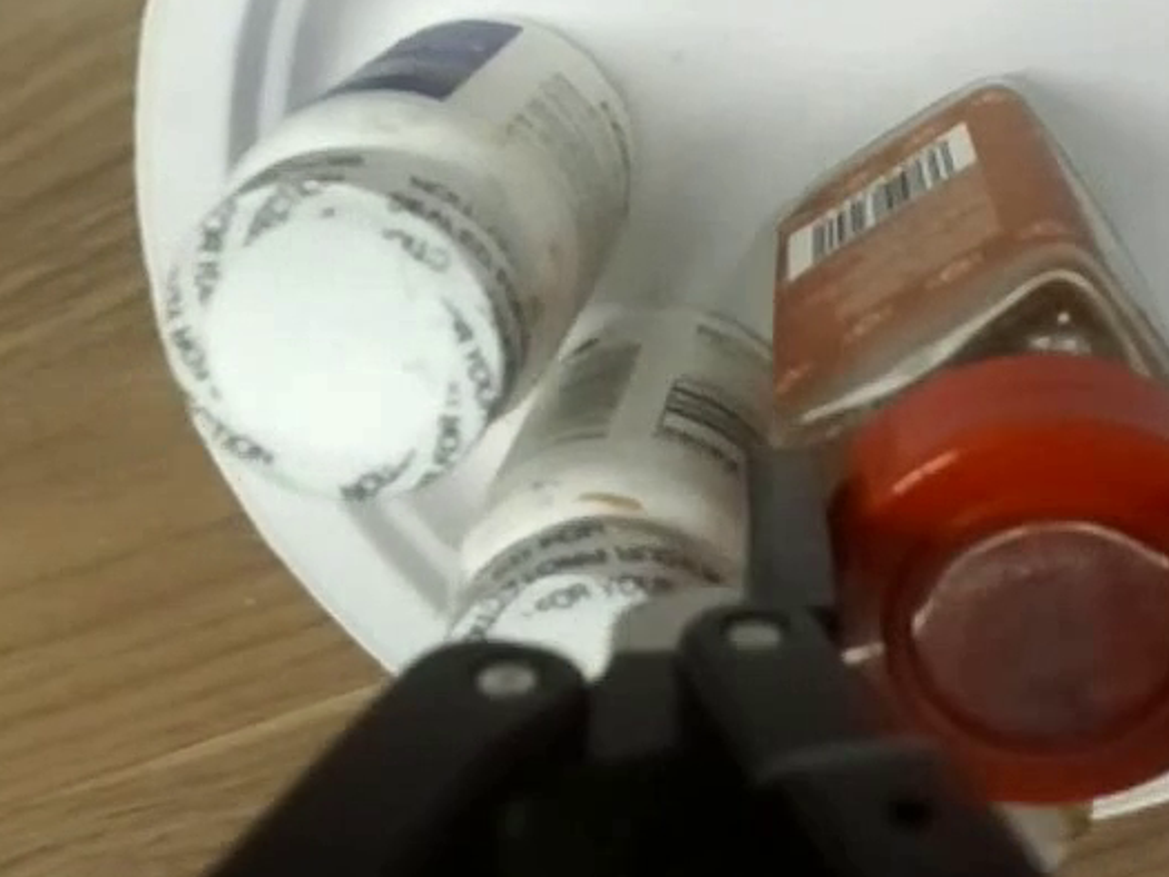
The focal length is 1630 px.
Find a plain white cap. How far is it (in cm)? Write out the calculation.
Location: (346, 328)
Edges: (244, 241), (468, 451)
Size in the image = √((468 - 244)² + (451 - 241)²) = 307 px
Actual size ≈ 3.4 cm
Distance from the camera = focal length × actual size / size in the image = 1630 × 3.4 / 307 = 18.1 cm
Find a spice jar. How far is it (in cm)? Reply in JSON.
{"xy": [1058, 595], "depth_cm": 14.8}
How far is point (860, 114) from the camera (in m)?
0.25
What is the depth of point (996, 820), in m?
0.10
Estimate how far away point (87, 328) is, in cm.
28.2
